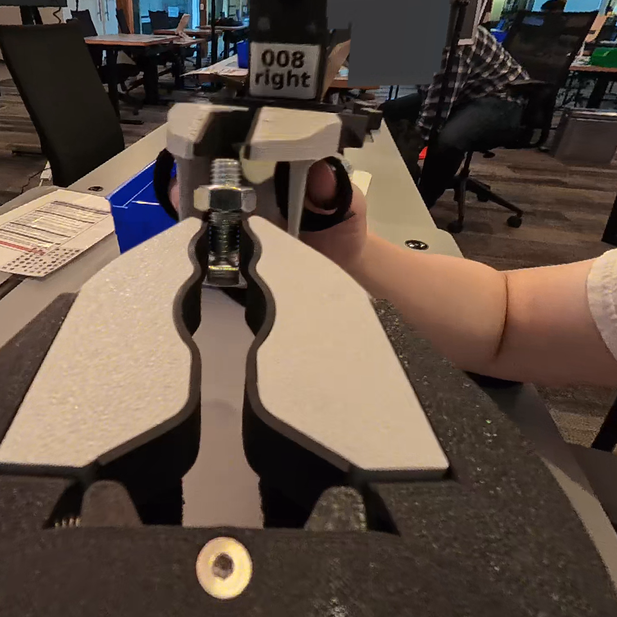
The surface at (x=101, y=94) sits 1.318 m from the camera.
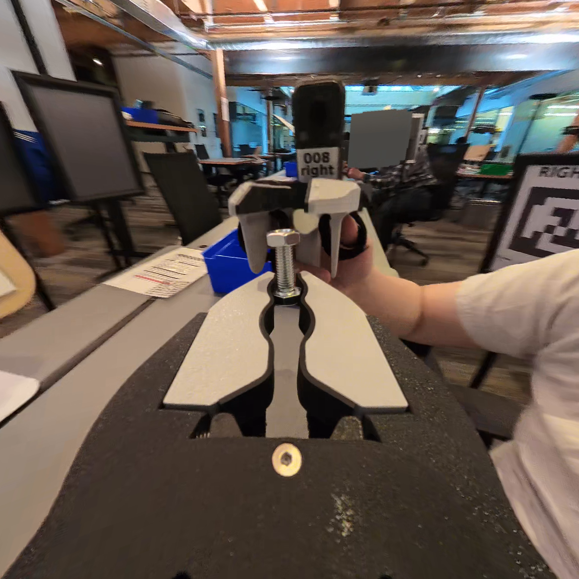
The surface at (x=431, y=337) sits 0.370 m from the camera.
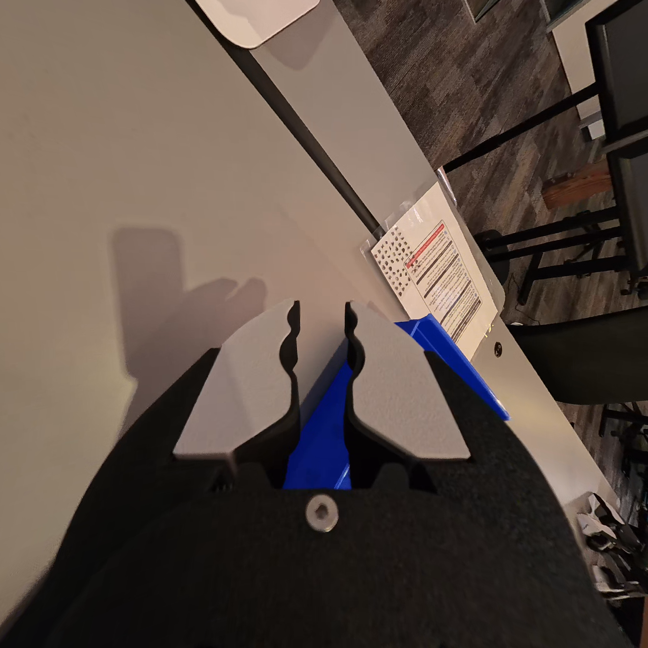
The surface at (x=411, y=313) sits 0.405 m from the camera.
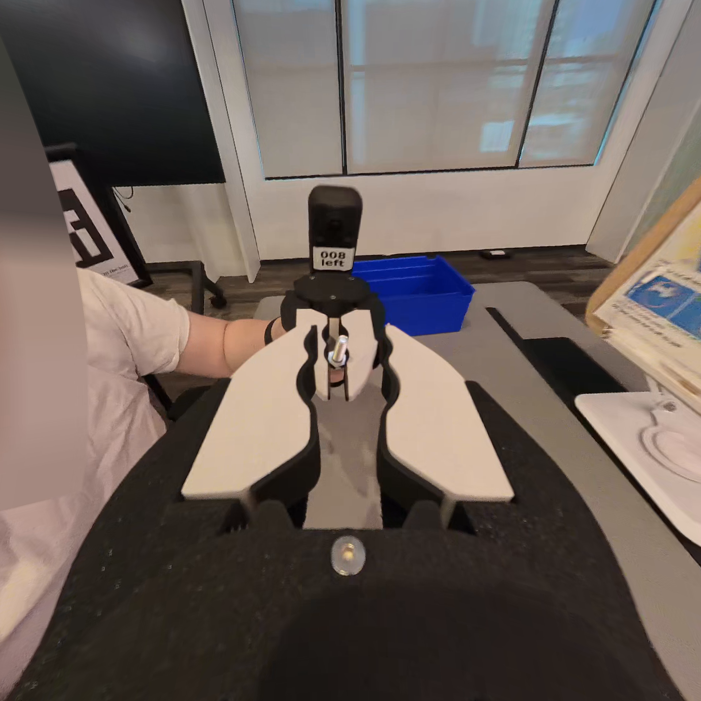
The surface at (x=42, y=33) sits 1.097 m from the camera.
